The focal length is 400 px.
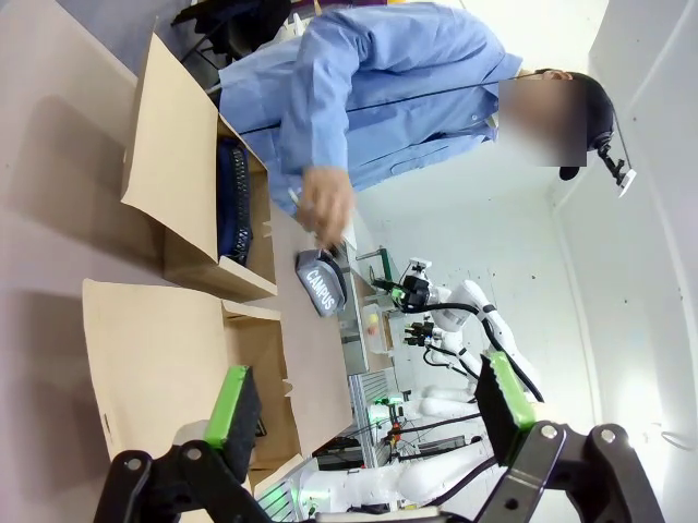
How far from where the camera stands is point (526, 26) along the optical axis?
2089 mm

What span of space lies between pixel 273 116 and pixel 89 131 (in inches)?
17.65

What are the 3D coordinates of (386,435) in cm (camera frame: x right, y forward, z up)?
(21.6, 212.1, -96.2)

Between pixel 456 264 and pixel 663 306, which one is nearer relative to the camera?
pixel 663 306

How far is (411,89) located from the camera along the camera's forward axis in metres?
0.754

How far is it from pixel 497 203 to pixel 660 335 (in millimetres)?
2120

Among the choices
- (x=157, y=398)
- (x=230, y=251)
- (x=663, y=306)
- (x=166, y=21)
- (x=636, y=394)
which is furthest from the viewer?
(x=636, y=394)

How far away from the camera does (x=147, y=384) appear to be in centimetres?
29.7

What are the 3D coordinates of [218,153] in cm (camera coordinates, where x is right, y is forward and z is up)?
(-20.5, 58.4, 18.0)

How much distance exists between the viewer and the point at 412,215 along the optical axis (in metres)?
3.837

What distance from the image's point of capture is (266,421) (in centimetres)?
59.1

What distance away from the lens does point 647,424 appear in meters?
2.105

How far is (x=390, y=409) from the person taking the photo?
220.7 centimetres

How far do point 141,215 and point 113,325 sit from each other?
0.218 meters

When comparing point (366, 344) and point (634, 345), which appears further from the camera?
point (634, 345)

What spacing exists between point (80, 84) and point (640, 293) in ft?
9.996

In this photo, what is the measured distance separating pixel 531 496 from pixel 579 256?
3.749 meters

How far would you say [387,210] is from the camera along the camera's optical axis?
3.821 m

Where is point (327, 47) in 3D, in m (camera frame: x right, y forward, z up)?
(-0.036, 0.603, 0.375)

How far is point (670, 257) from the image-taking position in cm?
185.3

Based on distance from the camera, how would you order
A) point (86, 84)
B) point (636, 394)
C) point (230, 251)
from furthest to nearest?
point (636, 394)
point (230, 251)
point (86, 84)

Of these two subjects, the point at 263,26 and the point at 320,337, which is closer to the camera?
the point at 320,337

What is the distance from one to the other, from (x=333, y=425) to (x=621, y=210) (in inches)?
101.89
